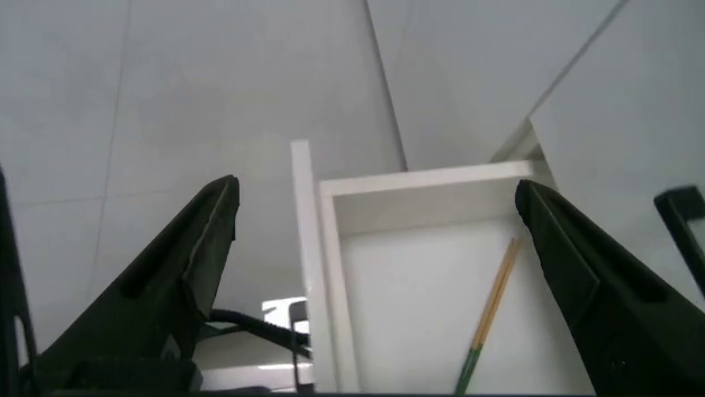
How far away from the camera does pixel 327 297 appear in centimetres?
31.2

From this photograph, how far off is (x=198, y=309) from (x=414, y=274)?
1.385 feet

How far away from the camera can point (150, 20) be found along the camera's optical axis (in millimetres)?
1171

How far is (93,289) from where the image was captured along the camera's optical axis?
2.776ft

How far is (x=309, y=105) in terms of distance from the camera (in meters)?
1.043

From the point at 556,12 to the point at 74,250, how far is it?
1.063m

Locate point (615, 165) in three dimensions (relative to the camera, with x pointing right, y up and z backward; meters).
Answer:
(0.205, 0.026, -0.286)

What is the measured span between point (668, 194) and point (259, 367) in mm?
556

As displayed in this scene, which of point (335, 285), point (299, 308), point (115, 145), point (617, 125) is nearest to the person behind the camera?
point (617, 125)

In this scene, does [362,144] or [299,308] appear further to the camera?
[362,144]

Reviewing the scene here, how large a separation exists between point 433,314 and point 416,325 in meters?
0.026

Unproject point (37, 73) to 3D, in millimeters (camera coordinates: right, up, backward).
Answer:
(-936, 371, -1085)

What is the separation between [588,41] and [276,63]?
37.26 inches

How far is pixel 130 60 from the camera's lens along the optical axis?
1106 millimetres

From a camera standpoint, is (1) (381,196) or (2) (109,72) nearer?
(1) (381,196)

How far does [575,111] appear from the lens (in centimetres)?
32.3

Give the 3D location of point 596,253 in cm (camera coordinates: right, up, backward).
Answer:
(6.0, -1.4, -9.1)

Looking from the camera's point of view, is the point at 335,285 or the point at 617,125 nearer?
the point at 617,125

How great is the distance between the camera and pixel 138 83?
1073mm

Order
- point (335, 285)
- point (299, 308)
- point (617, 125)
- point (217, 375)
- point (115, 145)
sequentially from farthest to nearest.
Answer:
point (115, 145) > point (217, 375) > point (299, 308) > point (335, 285) > point (617, 125)

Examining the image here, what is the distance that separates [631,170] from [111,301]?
0.327 metres

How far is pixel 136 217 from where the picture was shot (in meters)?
0.915

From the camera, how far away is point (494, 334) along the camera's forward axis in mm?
462
